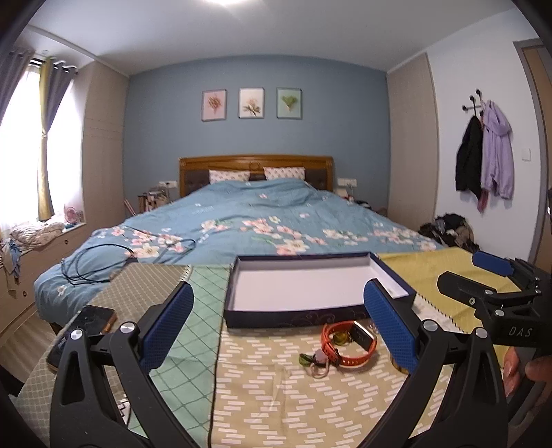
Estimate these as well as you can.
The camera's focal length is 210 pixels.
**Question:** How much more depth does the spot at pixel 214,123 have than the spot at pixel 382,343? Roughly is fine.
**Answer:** 2.0m

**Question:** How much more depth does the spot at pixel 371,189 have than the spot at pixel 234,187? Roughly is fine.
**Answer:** 0.5m

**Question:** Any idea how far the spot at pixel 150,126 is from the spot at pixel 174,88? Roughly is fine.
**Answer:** 0.6m

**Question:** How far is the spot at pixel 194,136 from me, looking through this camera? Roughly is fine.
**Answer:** 2.3m

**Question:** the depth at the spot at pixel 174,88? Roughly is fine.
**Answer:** 2.1m

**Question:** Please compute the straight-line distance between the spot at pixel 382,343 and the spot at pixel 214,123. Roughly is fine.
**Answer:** 2.6m

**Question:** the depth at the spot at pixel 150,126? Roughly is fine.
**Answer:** 2.2m

